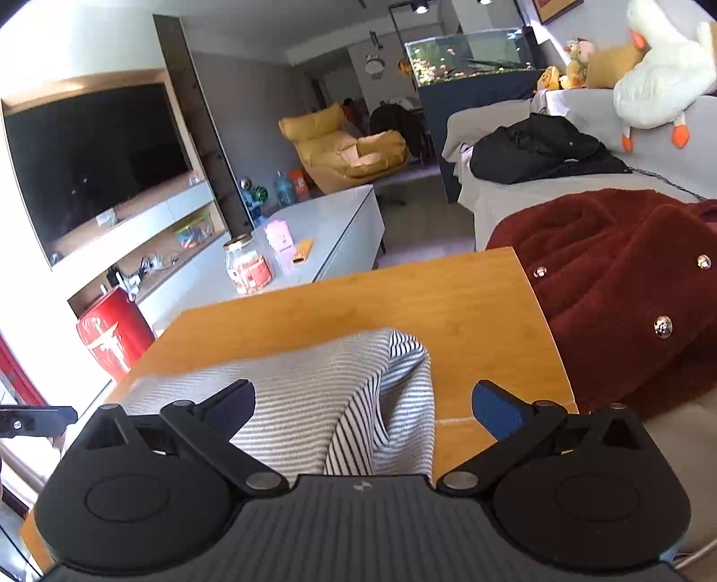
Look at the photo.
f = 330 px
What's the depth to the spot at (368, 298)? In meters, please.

Approximately 0.42 meters.

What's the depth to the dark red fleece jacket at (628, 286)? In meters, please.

Approximately 0.24 meters.

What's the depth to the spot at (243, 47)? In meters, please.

Approximately 3.36 meters.

